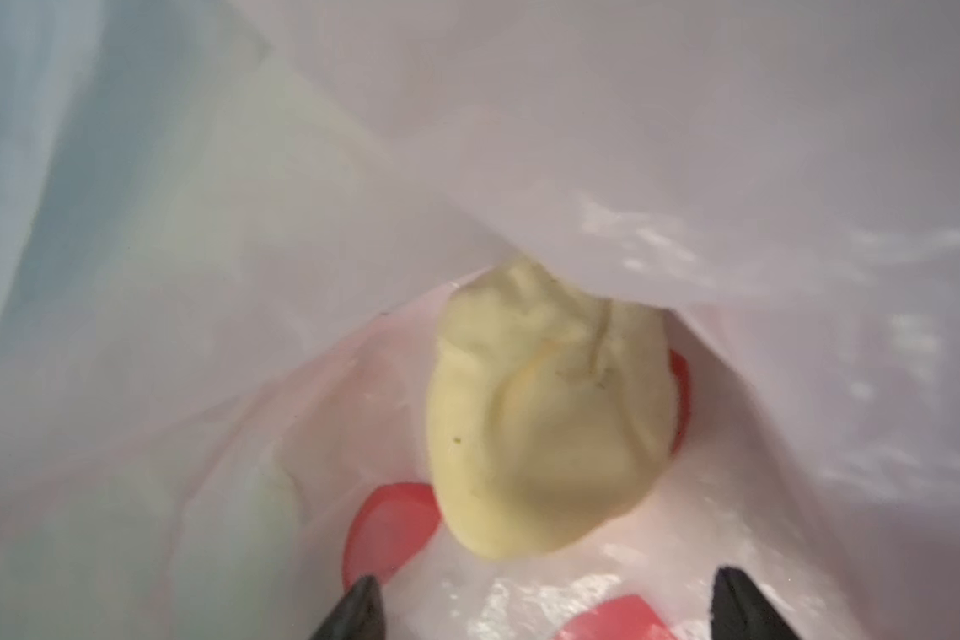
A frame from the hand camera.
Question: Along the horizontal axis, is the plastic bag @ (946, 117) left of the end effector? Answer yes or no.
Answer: No

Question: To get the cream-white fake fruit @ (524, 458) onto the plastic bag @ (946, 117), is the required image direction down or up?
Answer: Up

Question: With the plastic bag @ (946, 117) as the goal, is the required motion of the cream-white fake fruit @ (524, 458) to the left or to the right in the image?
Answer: Right

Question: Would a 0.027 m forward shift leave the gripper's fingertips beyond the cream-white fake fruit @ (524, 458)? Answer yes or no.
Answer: No

